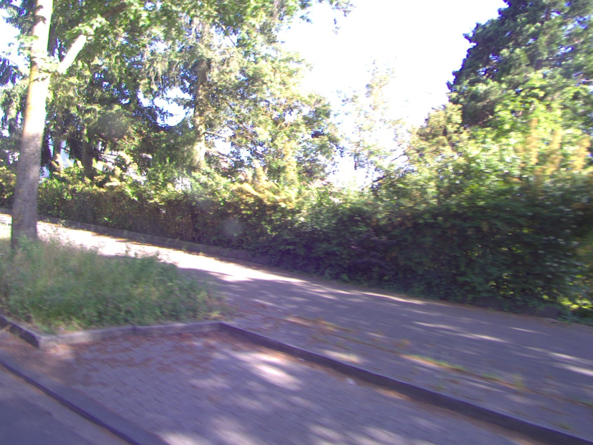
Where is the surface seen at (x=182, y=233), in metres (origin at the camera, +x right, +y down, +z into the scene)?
(-3.71, 0.35, 11.68)

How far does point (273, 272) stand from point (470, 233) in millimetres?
4412

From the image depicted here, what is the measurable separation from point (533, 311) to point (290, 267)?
17.3 feet

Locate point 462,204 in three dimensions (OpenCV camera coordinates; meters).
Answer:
(3.49, -0.37, 7.94)

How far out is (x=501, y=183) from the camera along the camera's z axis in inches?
303

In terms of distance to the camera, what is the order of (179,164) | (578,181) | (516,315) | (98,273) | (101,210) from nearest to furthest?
(98,273)
(578,181)
(516,315)
(179,164)
(101,210)

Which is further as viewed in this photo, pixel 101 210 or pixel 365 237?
pixel 101 210

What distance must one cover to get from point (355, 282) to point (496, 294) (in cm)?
287

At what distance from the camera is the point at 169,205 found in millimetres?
12053

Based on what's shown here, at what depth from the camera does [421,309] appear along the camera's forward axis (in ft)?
22.3

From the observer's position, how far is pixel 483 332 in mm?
5637

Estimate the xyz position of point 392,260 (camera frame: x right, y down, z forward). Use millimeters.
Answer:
(2212, 855, 8634)

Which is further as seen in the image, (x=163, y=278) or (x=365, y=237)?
(x=365, y=237)

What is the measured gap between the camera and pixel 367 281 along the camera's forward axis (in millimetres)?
8686

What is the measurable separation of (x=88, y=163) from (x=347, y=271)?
15.4 meters

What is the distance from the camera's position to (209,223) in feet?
36.9

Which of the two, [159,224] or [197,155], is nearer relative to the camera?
[159,224]

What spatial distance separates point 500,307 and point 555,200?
7.30 feet

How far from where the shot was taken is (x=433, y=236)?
793 centimetres

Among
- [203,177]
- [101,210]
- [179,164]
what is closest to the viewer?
[203,177]

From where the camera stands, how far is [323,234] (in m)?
9.36

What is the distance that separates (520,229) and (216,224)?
776 cm

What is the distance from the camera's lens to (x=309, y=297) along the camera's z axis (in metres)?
6.59
